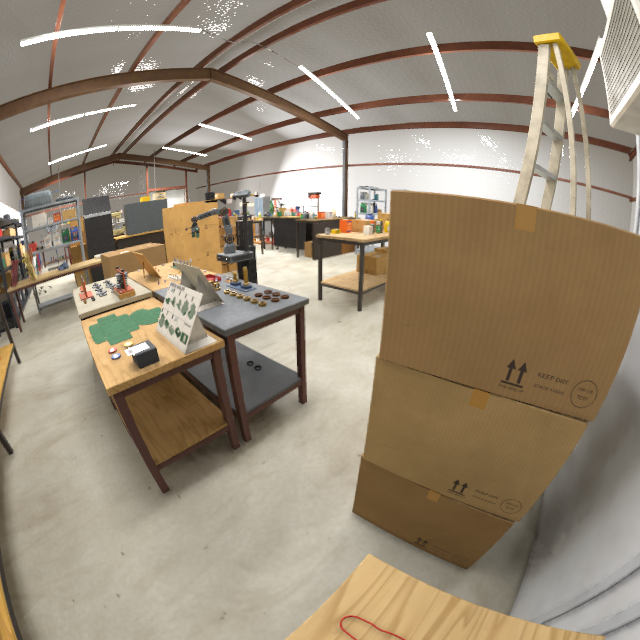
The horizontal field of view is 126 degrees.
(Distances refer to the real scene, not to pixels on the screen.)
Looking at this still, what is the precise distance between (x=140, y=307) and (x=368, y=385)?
194.5cm

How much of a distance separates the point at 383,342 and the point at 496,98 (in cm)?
729.7

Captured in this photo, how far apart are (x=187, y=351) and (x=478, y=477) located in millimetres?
1346

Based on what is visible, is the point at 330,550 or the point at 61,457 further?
the point at 61,457

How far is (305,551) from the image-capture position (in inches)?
43.15

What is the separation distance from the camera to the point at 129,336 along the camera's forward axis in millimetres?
1442

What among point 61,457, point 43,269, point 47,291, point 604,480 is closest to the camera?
point 604,480

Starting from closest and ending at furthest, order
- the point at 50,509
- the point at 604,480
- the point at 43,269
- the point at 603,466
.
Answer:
1. the point at 604,480
2. the point at 603,466
3. the point at 50,509
4. the point at 43,269

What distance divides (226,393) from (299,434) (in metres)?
0.63

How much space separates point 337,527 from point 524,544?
104.2 centimetres

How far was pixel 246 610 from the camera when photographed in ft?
2.55

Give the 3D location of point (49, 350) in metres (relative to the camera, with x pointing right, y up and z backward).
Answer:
(-3.675, -0.414, -2.731)

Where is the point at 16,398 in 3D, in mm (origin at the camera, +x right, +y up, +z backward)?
(-3183, -823, -1772)

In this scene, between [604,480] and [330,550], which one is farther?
[330,550]

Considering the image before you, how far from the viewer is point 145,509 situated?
3.922 ft

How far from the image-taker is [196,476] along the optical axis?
4.871 feet

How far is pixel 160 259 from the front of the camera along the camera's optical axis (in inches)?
150.44

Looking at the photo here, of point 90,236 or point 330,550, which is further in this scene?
point 90,236

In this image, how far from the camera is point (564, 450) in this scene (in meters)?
0.57

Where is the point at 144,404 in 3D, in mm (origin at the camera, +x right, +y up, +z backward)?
(-1214, -585, -1705)

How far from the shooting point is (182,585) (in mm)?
836

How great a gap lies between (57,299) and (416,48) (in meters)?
8.74

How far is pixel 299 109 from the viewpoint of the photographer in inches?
274.26
